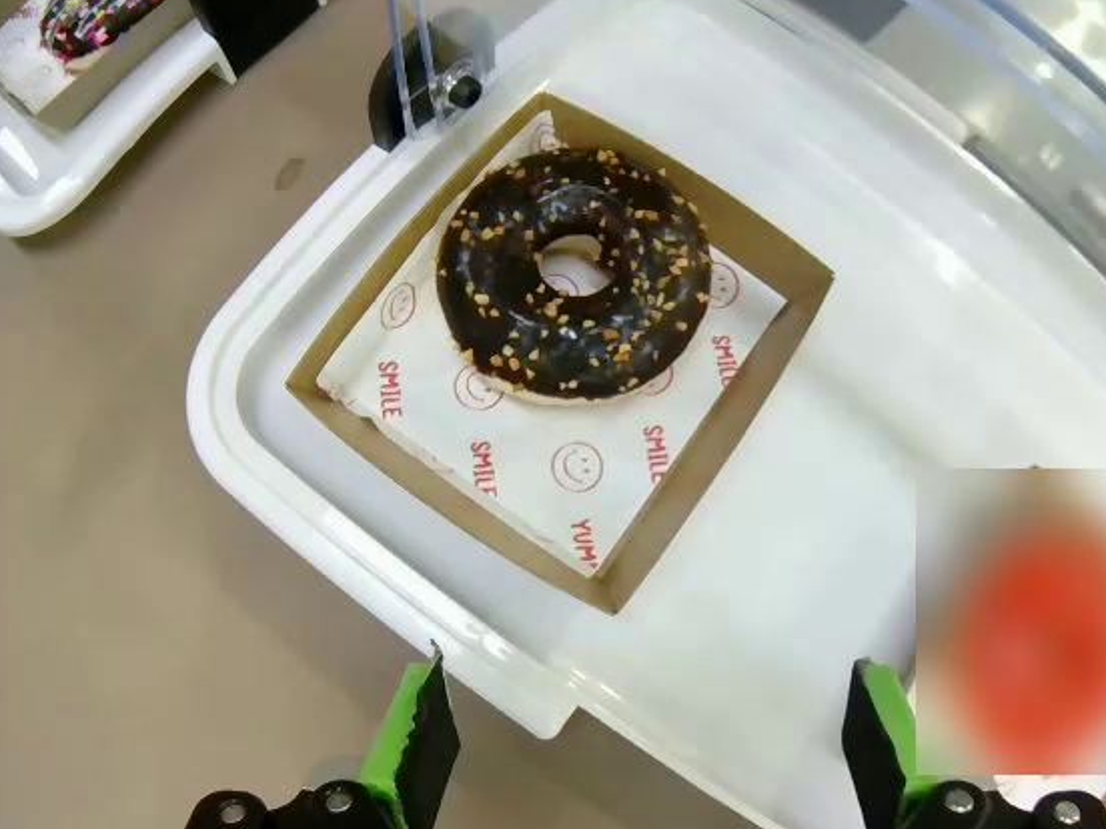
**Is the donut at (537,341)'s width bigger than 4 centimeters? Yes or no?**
Yes

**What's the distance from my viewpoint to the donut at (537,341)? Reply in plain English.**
22.1 centimeters from the camera.

